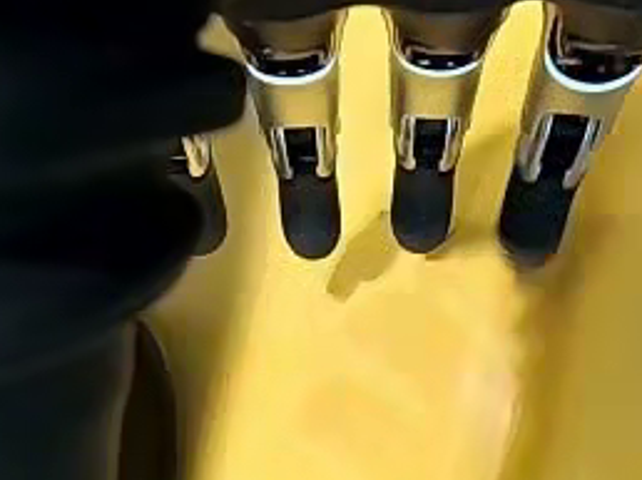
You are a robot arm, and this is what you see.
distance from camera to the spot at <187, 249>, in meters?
About 0.063 meters from the camera.
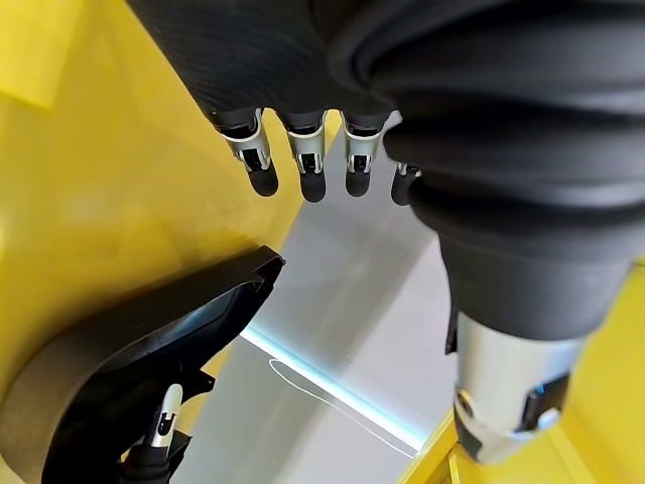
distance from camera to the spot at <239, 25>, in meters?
About 0.063 meters from the camera.
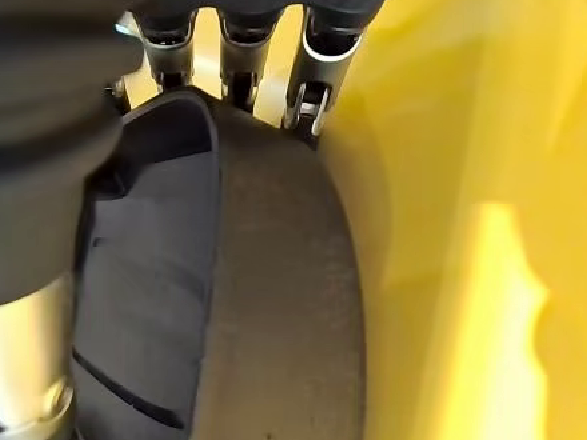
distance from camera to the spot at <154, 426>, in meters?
About 0.171 meters from the camera.
